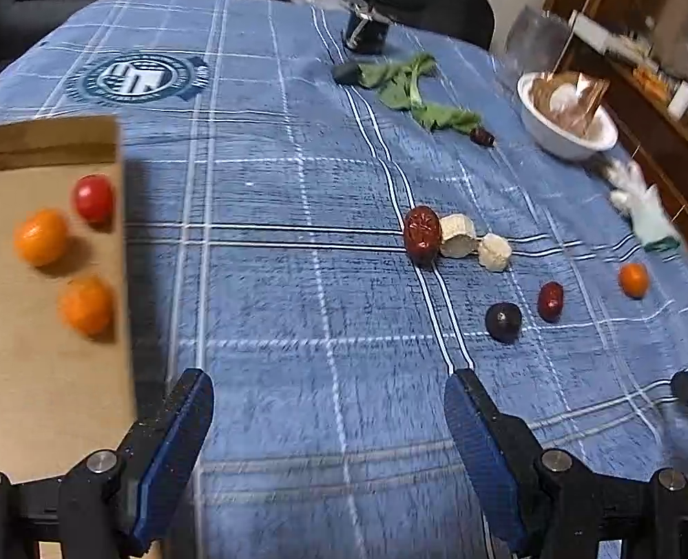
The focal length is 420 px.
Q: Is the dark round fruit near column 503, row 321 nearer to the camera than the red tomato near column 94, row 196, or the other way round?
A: Between the red tomato near column 94, row 196 and the dark round fruit near column 503, row 321, the one that comes first in depth is the red tomato.
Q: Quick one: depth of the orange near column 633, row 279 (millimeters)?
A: Along the camera's viewing axis, the orange near column 633, row 279 is 330 millimeters out.
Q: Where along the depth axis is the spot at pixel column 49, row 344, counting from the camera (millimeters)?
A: The camera depth at the spot at pixel column 49, row 344 is 179 millimeters.
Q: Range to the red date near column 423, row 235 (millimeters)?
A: From the viewpoint of this photo, the red date near column 423, row 235 is 282 millimeters away.
